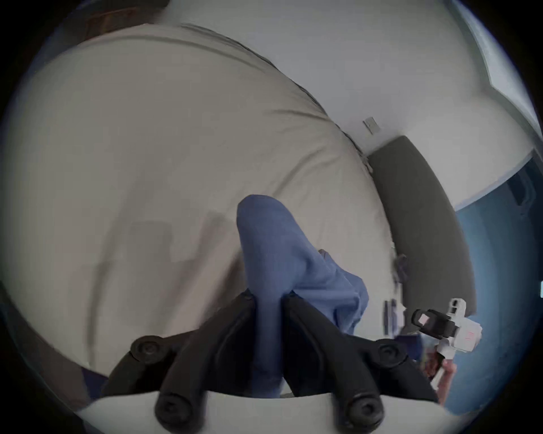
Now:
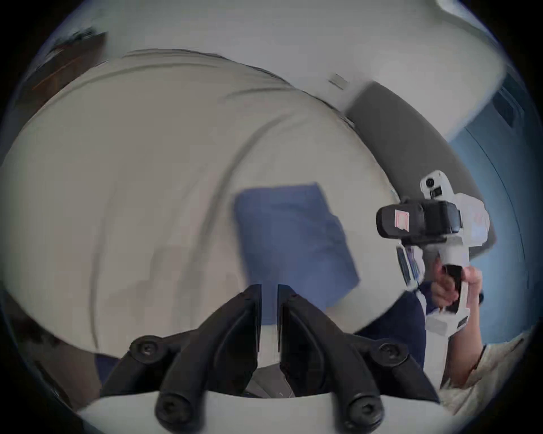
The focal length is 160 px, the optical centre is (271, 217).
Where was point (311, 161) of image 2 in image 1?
[334, 207]
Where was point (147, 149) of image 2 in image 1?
[184, 148]
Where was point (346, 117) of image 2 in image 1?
[367, 162]
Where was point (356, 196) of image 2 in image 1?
[362, 250]
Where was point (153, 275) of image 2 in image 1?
[170, 307]
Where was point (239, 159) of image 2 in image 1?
[276, 193]
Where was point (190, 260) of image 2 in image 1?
[213, 298]
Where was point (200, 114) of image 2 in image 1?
[246, 125]
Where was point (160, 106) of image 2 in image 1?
[207, 100]
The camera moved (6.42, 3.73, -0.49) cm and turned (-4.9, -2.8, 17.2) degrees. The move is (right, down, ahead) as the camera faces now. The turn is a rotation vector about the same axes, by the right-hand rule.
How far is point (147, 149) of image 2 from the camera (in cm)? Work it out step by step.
Match in image 1: (184, 148)
Lens distortion: too large to triangulate
Depth by eye ~ 19.6 cm
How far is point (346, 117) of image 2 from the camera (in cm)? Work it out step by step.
Match in image 1: (367, 162)
Lens distortion: too large to triangulate
Depth by eye ~ 118.8 cm
